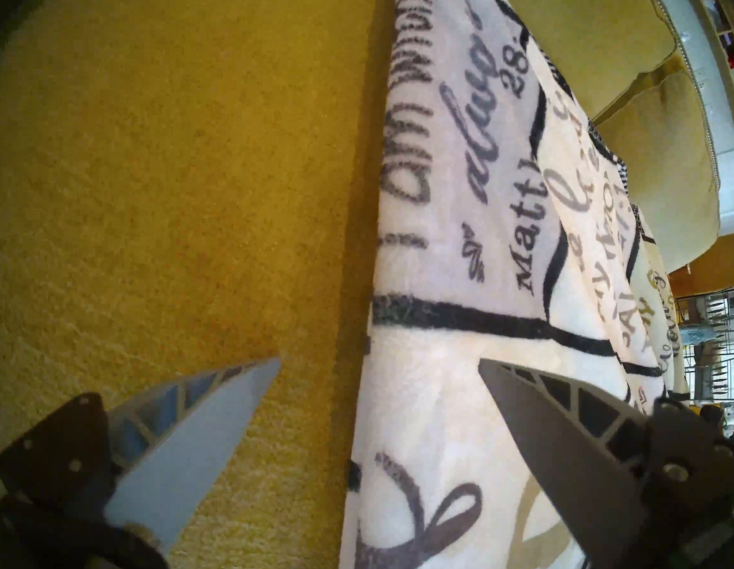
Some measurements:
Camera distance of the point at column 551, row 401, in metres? 0.073m.
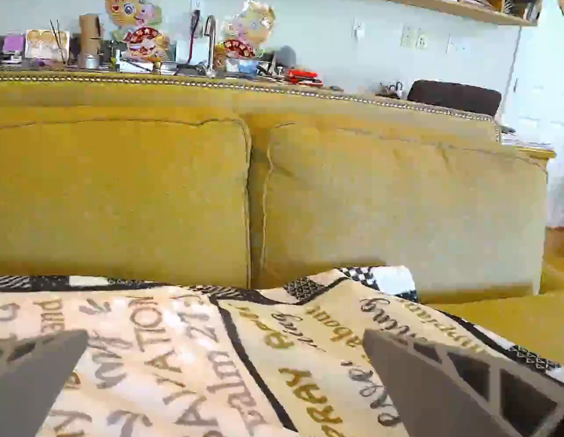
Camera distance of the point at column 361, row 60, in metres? 2.413m.
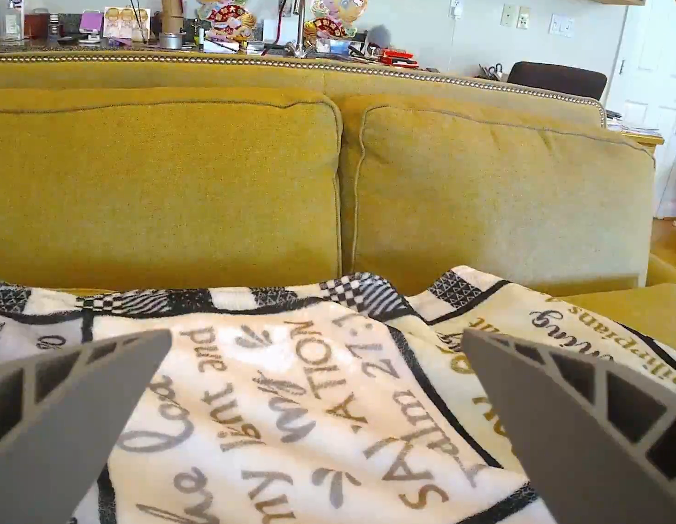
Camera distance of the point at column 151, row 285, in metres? 0.588m.
